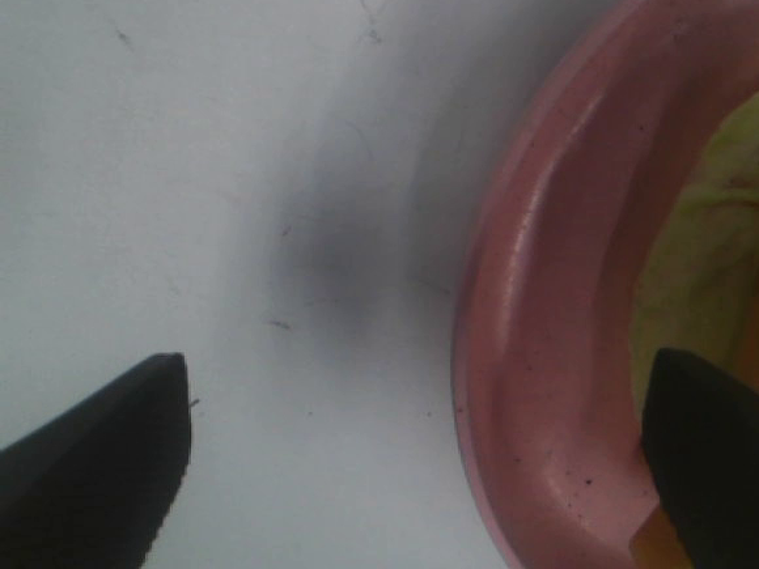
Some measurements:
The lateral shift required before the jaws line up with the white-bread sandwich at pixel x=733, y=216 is 0.073m to the right.
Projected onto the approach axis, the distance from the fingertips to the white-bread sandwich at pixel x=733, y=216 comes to 0.039m.
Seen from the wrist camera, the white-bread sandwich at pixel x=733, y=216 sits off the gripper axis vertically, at 0.021m up.
